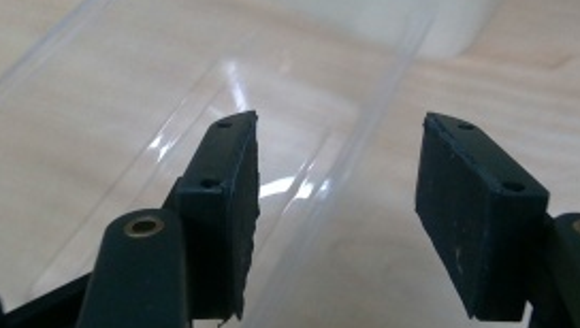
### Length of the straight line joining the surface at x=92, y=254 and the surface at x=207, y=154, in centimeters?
12 cm

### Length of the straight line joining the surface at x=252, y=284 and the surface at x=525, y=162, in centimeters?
12 cm

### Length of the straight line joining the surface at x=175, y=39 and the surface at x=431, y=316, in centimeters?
18 cm

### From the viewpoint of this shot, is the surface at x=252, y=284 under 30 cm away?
Yes

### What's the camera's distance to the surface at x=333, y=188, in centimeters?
19 cm

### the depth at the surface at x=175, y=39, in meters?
0.24 m

